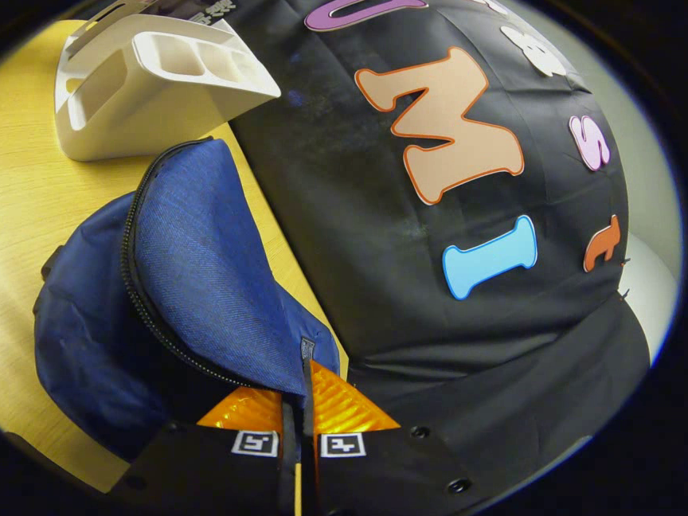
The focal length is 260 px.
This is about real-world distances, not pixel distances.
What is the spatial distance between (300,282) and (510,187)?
580mm

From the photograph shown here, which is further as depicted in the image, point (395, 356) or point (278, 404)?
point (395, 356)

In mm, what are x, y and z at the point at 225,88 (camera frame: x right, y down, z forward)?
(-107, -190, 176)

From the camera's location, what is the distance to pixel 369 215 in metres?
0.572

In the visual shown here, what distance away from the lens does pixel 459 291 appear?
615 mm

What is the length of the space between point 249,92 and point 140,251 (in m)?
0.252

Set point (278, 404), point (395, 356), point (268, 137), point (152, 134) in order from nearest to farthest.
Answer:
point (278, 404) → point (152, 134) → point (268, 137) → point (395, 356)

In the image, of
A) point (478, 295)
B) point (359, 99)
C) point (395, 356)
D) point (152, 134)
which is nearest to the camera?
point (152, 134)

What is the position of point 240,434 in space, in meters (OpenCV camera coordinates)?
(-0.031, 0.067, 0.060)

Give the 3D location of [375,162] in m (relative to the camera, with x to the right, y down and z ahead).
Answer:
(0.075, -0.236, 0.519)

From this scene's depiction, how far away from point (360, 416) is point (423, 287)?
1.884 feet

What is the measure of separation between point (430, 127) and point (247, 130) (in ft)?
1.422

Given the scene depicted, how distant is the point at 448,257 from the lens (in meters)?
0.586

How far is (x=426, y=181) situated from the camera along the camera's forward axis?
51.9 centimetres

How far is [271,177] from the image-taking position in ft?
1.857

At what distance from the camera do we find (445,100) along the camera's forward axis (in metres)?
0.414

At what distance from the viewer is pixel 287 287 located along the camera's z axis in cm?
53.5

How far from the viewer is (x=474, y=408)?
56.5 centimetres

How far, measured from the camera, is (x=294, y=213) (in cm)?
59.3

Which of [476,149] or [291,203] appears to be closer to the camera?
[476,149]

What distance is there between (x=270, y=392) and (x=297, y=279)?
510 millimetres

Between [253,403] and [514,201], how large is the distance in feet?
2.137
